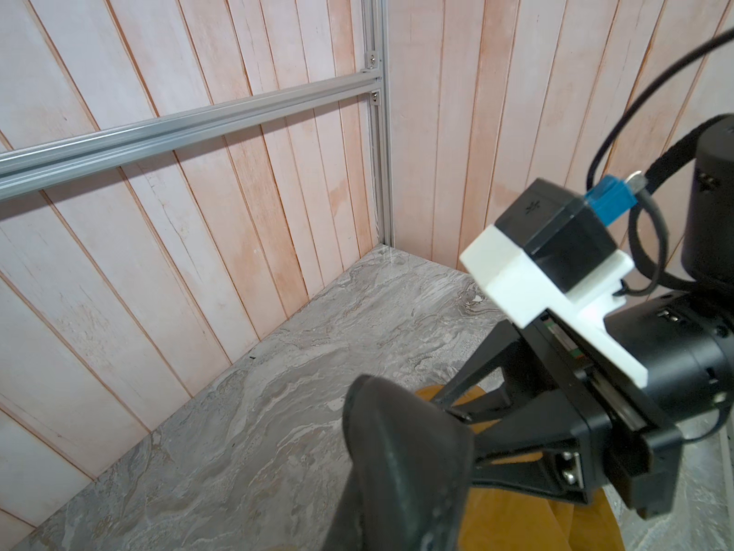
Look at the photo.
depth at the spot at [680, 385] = 13 cm.
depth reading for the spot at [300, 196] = 59 cm.
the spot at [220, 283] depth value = 52 cm.
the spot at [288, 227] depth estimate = 59 cm.
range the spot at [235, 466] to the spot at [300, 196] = 42 cm.
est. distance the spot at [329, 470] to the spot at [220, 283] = 31 cm.
